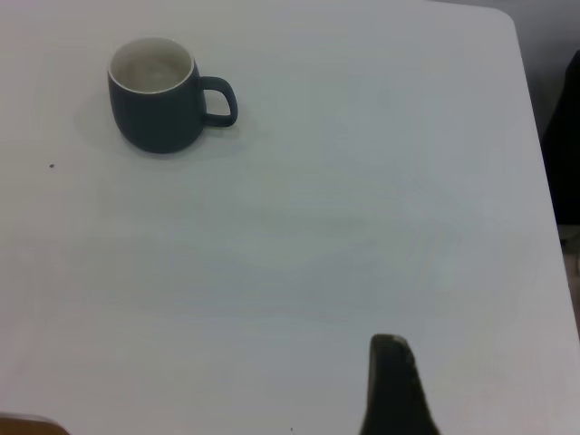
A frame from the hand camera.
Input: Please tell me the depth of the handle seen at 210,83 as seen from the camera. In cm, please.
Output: 53.3
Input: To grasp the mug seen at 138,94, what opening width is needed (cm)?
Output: 9.5
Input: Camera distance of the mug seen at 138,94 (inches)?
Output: 19.3
